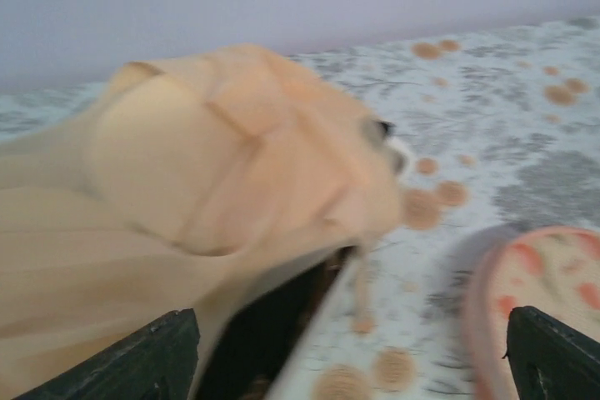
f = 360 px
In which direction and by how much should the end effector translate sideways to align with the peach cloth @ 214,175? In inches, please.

left: 2.7 in

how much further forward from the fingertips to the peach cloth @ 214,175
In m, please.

about 0.098 m

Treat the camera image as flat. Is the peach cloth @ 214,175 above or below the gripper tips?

above

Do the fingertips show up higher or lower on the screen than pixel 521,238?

lower

